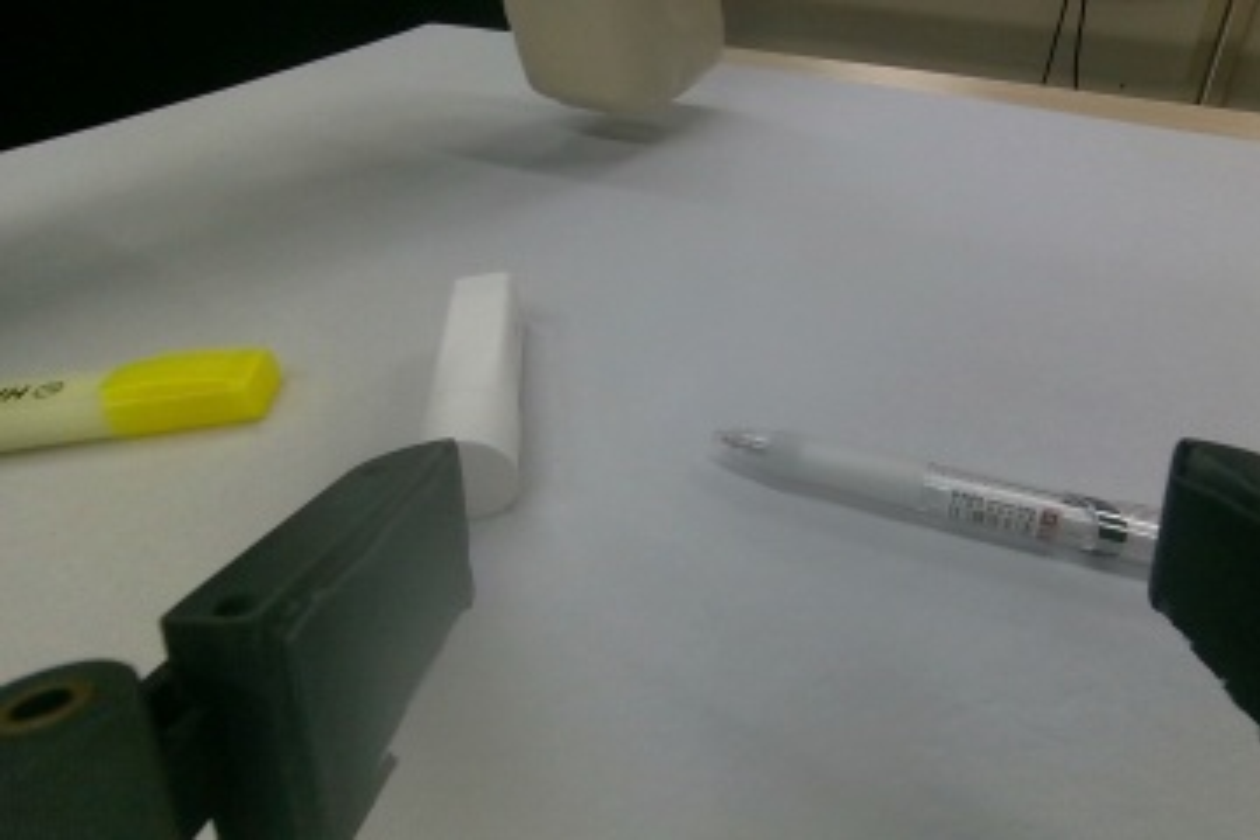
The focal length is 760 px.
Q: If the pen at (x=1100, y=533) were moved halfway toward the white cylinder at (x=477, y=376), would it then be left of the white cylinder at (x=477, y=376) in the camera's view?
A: No.
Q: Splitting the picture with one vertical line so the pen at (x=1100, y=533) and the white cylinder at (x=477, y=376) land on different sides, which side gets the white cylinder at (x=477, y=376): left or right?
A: Left.
